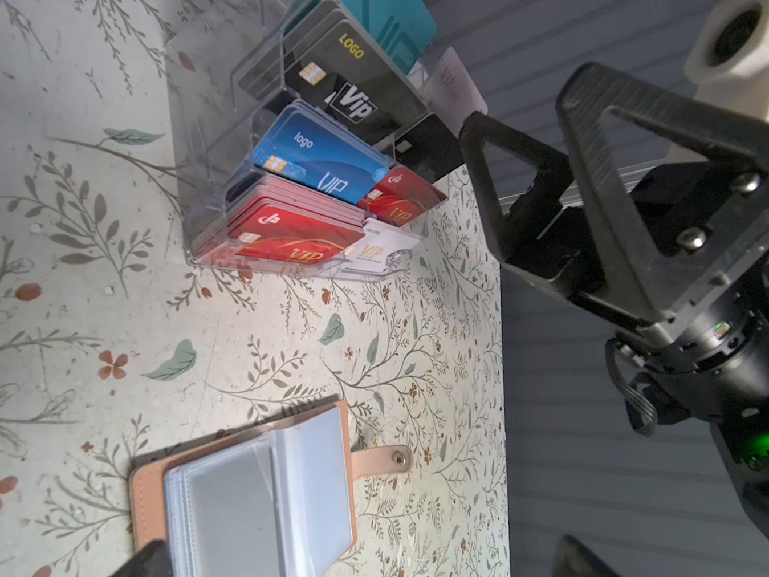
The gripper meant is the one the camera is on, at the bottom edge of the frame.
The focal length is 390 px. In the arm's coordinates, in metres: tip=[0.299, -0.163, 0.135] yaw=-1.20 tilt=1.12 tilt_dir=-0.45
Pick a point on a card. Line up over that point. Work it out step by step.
Card: at (402, 195)
Going straight down, the gripper lands at: (105, 506)
Gap right in the image: about 0.128 m
Gap up in the image: about 0.170 m
Image right, in the arm's axes = (cos(yaw), sin(yaw)) = (cos(-1.20), sin(-1.20)) = (0.362, -0.932)
Image up, in the arm's axes = (-sin(yaw), cos(yaw)) = (0.932, 0.362)
Move = gap right * image right + gap up * image up = 0.128 * (0.362, -0.932) + 0.170 * (0.932, 0.362) = (0.205, -0.058) m
New position = tip + move = (0.299, -0.163) + (0.205, -0.058) = (0.504, -0.221) m
Length of the move = sqrt(0.205^2 + (-0.058)^2) = 0.213 m
Lined up already (within 0.02 m)? 0.213 >= 0.02, so no
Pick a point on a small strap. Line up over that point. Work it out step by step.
Small strap: at (379, 459)
Going straight down, the gripper lands at: (105, 506)
Gap right in the image: about 0.190 m
Gap up in the image: about 0.003 m
Image right, in the arm's axes = (cos(yaw), sin(yaw)) = (cos(-1.20), sin(-1.20)) = (0.362, -0.932)
Image up, in the arm's axes = (-sin(yaw), cos(yaw)) = (0.932, 0.362)
Move = gap right * image right + gap up * image up = 0.190 * (0.362, -0.932) + 0.003 * (0.932, 0.362) = (0.072, -0.176) m
New position = tip + move = (0.299, -0.163) + (0.072, -0.176) = (0.371, -0.339) m
Length of the move = sqrt(0.072^2 + (-0.176)^2) = 0.190 m
Lined up already (within 0.02 m)? 0.190 >= 0.02, so no
